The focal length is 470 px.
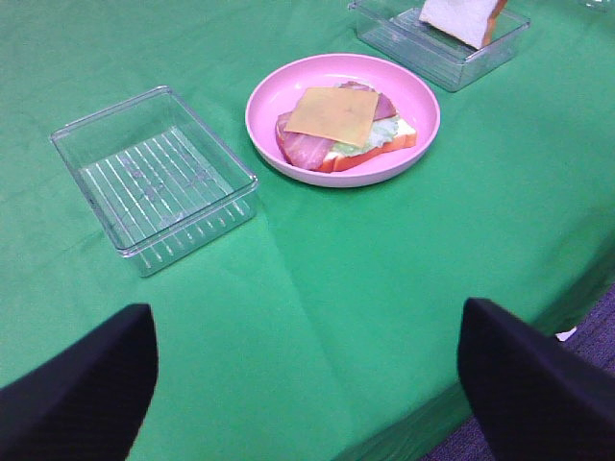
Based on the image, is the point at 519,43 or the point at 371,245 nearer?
the point at 371,245

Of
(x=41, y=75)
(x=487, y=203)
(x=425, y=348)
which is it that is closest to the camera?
(x=425, y=348)

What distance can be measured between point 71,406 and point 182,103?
46.4 cm

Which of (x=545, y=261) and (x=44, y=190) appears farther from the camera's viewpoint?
(x=44, y=190)

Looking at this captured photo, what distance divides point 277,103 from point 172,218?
19.1cm

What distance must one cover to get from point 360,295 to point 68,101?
445 mm

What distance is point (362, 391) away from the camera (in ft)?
1.158

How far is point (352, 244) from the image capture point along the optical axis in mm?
439

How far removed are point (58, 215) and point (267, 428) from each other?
297 mm

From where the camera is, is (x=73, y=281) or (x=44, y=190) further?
(x=44, y=190)

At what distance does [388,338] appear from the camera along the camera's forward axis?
37.8cm

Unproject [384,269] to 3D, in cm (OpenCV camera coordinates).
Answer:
(7.0, 5.3, 42.1)

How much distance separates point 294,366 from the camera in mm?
366

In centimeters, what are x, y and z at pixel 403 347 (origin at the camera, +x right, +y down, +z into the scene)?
(7.7, 10.8, 37.4)

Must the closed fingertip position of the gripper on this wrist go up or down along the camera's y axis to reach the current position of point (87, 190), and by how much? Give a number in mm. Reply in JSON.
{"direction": "up", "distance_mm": 49}

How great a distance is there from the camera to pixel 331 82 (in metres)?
0.583

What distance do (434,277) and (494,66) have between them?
0.329 metres

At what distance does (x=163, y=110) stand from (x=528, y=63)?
45.9cm

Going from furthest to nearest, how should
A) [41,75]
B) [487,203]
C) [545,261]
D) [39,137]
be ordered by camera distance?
[41,75] → [39,137] → [487,203] → [545,261]

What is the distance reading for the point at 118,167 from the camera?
515 mm

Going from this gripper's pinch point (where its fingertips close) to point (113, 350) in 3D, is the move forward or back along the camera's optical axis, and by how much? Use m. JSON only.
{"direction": "back", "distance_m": 0.025}

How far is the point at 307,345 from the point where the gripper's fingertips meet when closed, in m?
0.267

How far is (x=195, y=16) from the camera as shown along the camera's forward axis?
726mm

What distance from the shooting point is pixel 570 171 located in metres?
0.490

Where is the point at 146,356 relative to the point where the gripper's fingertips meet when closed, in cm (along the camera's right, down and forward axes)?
(-3.7, 0.3, -0.8)

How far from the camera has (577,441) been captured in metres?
0.074

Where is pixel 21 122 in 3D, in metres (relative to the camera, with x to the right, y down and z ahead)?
(-0.339, -0.104, 0.572)
